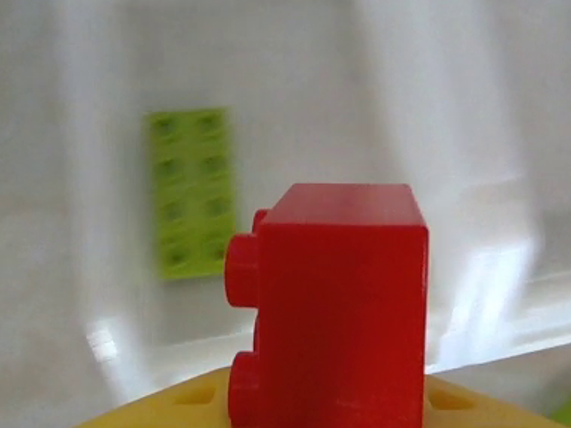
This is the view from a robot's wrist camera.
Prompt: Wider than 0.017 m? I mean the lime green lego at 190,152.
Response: Yes

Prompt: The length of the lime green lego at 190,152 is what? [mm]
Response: 63 mm

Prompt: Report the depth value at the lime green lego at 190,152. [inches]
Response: 8.7 in

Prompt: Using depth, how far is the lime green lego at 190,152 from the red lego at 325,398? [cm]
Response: 16.4 cm

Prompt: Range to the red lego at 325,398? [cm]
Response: 7.0 cm

